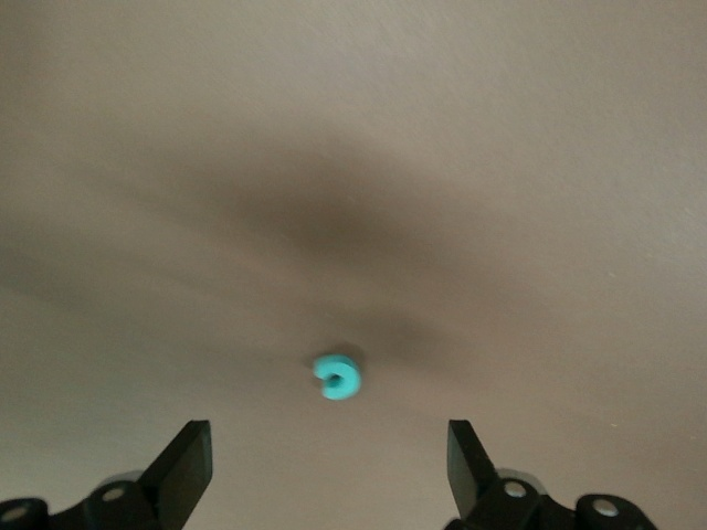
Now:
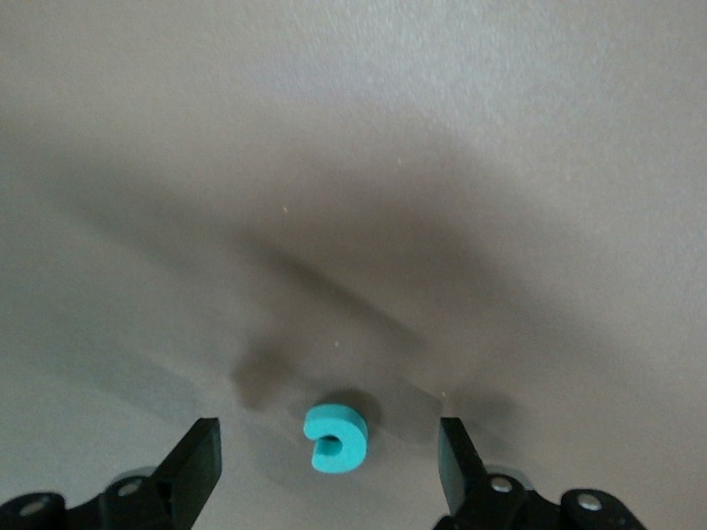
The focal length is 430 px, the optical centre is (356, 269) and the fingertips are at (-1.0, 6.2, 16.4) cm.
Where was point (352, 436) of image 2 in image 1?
[350, 373]
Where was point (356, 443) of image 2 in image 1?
[353, 377]
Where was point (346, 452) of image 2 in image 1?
[346, 384]
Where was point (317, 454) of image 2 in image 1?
[326, 387]
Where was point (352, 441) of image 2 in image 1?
[351, 376]
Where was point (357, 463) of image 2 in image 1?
[355, 390]
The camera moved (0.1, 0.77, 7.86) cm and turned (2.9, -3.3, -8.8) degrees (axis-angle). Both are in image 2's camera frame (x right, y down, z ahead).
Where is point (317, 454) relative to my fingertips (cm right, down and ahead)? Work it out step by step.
Same point in image 1: (326, 387)
Lens distortion: small
Without the rotation = (326, 387) rotated by (-2.9, 3.3, 8.8) degrees = (331, 406)
Parallax in y = 406 - 454 = -48 px
Pixels from centre = 406 - 269 = 137 px
Depth = (focal length × move down - pixels from centre × move ahead) / parallax = (430 × 0.77 - 137 × 7.86) / (-48) = (331.1 - 1076.82) / (-48) = -745.72 / (-48) = 15.5 cm
Right of the camera = (x - centre x) × depth / focal length = (317 - 356) × 15.5 / 430 = -1.4 cm
Down from the camera = (y - centre y) × depth / focal length = (454 - 269) × 15.5 / 430 = 6.7 cm
Offset = (right, down, depth) - fingertips = (-1.4, 6.7, 15.5) - (-1.0, 6.2, 16.4) = (-0.4, 0.5, -0.9) cm
If I closed now, would that point be between the fingertips? yes
